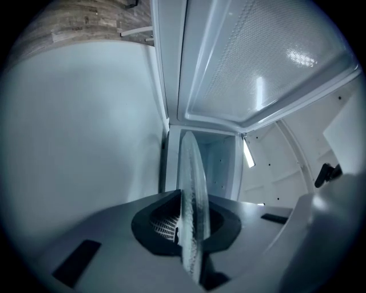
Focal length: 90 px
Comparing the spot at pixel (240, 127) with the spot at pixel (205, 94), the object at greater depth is the spot at pixel (240, 127).
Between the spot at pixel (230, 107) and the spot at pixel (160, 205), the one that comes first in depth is the spot at pixel (160, 205).
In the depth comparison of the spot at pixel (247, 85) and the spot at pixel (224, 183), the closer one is the spot at pixel (247, 85).
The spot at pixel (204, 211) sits 66 millimeters from the camera.
